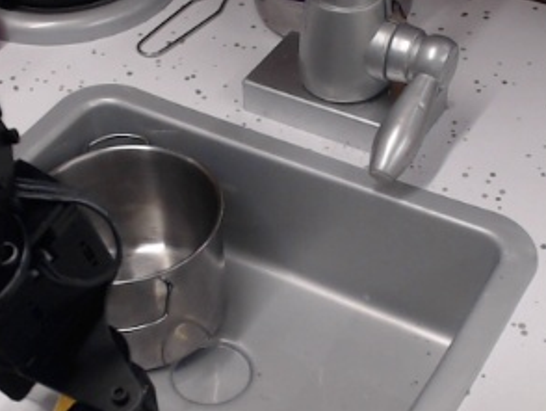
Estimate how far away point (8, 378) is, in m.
0.414
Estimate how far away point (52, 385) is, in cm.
34.9
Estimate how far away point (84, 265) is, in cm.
35.3
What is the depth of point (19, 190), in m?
0.335
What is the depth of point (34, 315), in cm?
34.3
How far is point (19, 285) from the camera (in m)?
0.331
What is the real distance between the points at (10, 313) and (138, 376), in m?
0.049
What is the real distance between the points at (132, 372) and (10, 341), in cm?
4.3
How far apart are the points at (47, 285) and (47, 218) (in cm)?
2.4
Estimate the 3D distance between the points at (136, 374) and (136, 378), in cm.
0.1
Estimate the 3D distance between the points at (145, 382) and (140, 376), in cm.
0.5
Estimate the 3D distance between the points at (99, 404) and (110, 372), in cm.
1.1
